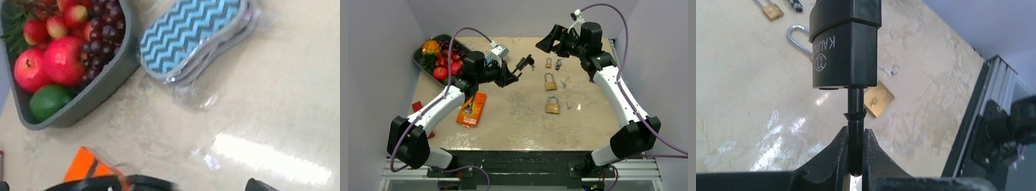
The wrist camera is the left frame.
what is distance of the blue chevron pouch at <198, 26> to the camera approximately 47.7 cm
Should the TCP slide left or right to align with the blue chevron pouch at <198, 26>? right
